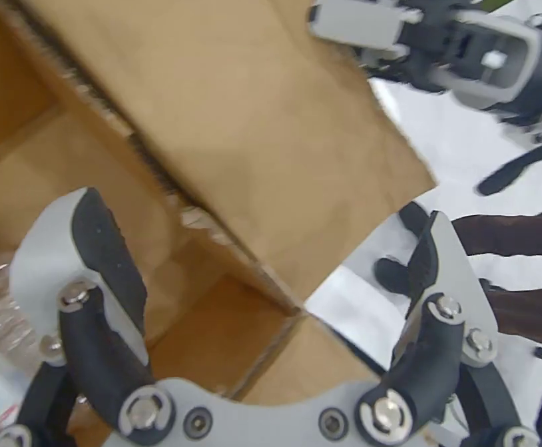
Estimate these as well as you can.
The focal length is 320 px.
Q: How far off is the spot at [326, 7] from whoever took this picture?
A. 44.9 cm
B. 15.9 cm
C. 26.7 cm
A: B
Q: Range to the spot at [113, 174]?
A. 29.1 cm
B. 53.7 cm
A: A
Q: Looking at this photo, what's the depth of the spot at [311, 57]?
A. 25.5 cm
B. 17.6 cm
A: B
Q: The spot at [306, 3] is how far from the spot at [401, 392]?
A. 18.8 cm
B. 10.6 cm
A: A
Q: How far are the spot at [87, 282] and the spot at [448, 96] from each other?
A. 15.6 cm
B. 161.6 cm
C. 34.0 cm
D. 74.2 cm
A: B
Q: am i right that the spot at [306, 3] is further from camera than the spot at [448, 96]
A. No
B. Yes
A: A
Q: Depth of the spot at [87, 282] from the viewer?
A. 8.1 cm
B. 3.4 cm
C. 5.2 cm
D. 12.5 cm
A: A
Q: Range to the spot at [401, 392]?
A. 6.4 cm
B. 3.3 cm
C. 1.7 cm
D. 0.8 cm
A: A
